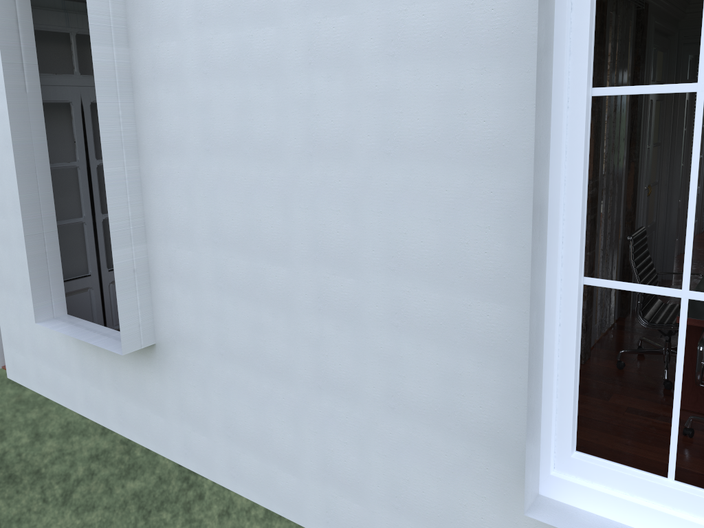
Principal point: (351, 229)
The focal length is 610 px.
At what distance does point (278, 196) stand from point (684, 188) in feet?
22.7

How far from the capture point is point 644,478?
5.82 feet

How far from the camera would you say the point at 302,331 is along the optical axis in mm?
2689

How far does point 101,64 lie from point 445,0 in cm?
182

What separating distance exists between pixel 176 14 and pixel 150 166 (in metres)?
0.78

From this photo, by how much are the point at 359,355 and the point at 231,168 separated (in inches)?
40.6

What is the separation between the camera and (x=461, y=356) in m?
2.22

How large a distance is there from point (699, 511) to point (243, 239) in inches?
78.5

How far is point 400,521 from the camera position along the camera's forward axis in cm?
253

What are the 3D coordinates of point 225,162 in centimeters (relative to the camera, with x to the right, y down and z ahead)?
(-58, -31, 281)

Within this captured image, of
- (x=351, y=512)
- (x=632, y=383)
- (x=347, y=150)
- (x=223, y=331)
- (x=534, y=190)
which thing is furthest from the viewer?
(x=632, y=383)

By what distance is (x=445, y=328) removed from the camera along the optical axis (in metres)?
2.24

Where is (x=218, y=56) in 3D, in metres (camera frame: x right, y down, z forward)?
(-0.59, -0.78, 2.72)

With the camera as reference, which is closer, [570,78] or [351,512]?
[570,78]

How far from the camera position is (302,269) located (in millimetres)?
2627

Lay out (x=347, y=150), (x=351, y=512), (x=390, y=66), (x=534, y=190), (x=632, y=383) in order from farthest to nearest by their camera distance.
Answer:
(x=632, y=383) > (x=351, y=512) > (x=347, y=150) > (x=390, y=66) > (x=534, y=190)

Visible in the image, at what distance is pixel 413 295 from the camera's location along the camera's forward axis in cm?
230

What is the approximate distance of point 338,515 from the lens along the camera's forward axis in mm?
2744

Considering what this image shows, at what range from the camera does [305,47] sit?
2.42 metres

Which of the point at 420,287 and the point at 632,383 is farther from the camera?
the point at 632,383

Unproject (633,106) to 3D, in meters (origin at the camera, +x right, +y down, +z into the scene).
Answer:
(2.45, -1.08, 5.29)

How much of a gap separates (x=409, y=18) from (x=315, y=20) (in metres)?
0.43

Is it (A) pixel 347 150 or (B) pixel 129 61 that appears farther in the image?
(B) pixel 129 61
